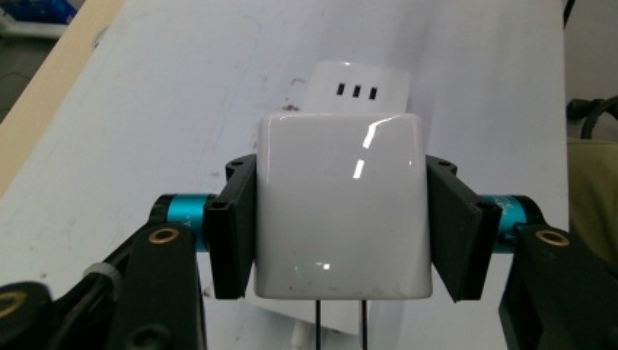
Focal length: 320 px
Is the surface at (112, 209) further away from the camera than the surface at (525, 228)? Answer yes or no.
Yes.
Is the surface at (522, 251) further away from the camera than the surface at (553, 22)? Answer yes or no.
No.
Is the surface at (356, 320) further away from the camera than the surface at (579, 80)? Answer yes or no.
No.
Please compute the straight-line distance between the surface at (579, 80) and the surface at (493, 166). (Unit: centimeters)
Somewhere around 99.7 cm.
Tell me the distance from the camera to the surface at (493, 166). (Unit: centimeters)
It's roughly 26.6 cm from the lens.
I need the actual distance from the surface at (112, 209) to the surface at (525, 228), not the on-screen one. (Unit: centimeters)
Straight line: 32.2 cm.
